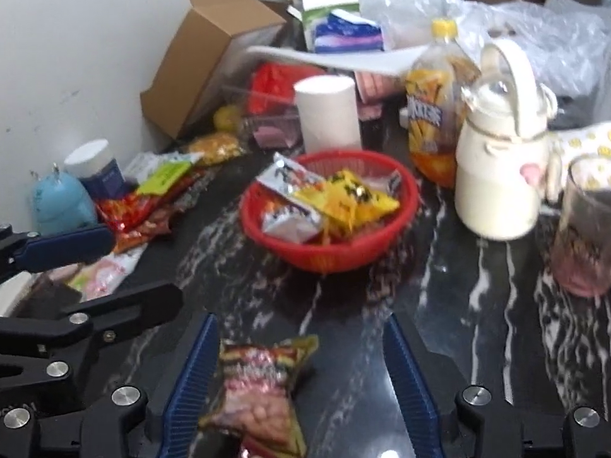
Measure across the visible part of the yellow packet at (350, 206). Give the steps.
Physical span ≈ 5.3 cm
Opposite edges: (333, 175), (361, 227)
Apparent span = √((361 - 333)² + (227 - 175)²) = 59 px
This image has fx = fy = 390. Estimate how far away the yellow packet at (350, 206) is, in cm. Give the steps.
Depth = focal length × physical span / apparent span = 390 × 5.3 / 59 = 35.0 cm
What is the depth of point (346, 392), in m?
0.28
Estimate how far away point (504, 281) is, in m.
0.33
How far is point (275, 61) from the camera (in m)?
0.64
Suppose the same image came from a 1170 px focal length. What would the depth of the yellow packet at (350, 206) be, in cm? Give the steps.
Depth = focal length × physical span / apparent span = 1170 × 5.3 / 59 = 105.1 cm
